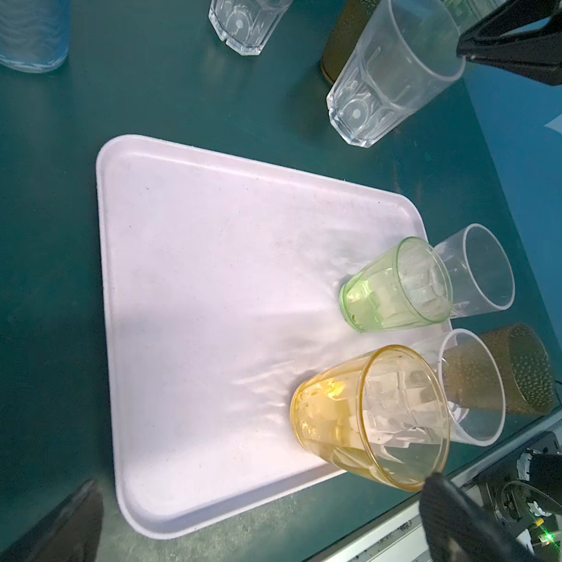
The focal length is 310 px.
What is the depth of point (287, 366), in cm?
26.8
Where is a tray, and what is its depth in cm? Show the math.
Pixel: (235, 242)
Endpoints: (267, 164), (288, 493)
Apparent size = sqrt((288 - 267)**2 + (493 - 164)**2) = 330 px
Physical size ~ 26.9 cm
Distance = focal length * physical size / apparent size = 310 * 26.9 / 330 = 25.3 cm
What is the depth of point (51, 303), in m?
0.198
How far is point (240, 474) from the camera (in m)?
0.228
